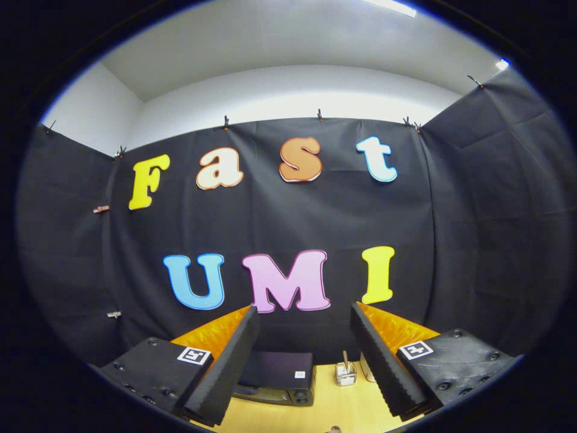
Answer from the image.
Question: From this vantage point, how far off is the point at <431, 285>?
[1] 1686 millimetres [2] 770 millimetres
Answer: 2

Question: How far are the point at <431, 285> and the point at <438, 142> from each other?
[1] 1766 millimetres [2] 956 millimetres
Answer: 2

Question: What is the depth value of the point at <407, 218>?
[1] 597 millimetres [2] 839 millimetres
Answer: 2

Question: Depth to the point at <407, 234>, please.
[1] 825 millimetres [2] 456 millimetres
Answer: 1

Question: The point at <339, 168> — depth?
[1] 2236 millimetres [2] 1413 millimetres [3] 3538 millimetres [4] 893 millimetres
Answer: 4

